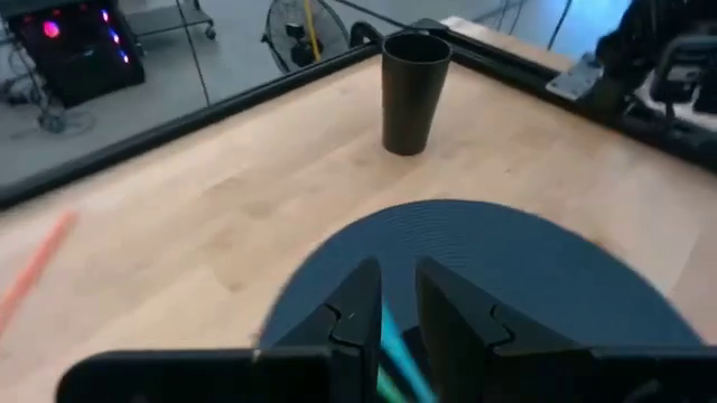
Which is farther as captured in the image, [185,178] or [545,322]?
[185,178]

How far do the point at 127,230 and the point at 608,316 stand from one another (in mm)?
480

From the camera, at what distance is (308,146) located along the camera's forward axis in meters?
0.484

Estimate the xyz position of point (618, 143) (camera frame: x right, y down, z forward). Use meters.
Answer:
(0.360, -0.086, 0.502)

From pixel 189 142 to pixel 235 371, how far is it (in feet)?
1.664

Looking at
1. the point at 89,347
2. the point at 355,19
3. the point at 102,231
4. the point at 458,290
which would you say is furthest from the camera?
the point at 355,19

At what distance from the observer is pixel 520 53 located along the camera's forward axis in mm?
669

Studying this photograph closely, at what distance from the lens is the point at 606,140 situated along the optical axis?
1.666 ft

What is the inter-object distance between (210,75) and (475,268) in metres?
2.454

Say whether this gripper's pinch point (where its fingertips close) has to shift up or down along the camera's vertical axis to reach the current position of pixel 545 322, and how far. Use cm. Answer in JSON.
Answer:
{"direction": "down", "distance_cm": 8.5}

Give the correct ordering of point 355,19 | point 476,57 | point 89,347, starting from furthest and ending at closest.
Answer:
point 355,19, point 476,57, point 89,347

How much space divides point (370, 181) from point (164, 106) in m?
2.103

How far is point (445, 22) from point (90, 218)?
2.357 ft

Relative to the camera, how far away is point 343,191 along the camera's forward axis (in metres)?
0.428

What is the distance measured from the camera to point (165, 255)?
361 mm

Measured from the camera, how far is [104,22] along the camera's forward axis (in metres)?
2.095

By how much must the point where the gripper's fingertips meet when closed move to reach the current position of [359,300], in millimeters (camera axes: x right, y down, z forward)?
(-11, 1, -34)

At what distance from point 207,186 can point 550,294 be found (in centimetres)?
38.5

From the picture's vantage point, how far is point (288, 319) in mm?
317

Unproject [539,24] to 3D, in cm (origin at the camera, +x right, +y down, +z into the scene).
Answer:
(142.3, -145.0, 287.3)

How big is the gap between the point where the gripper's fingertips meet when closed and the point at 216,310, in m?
0.266

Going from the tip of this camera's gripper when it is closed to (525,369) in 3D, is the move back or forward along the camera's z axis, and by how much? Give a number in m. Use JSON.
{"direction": "back", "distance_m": 0.061}

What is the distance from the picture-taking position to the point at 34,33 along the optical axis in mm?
1894

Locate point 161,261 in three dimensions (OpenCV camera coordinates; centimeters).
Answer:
(-19.7, 5.6, 35.6)

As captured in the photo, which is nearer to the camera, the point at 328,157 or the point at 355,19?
the point at 328,157

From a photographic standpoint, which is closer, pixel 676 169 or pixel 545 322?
pixel 545 322

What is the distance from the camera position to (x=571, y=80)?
576mm
